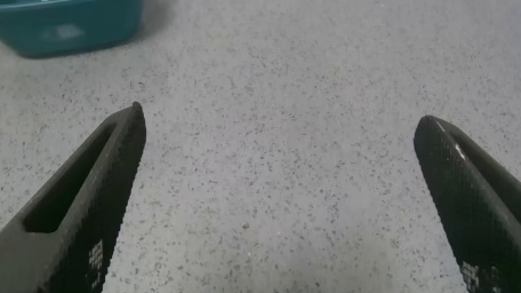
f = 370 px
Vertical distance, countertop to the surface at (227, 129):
0.0 cm
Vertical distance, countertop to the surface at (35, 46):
2.3 cm
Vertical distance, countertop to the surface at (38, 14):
6.5 cm
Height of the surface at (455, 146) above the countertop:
18.2 cm
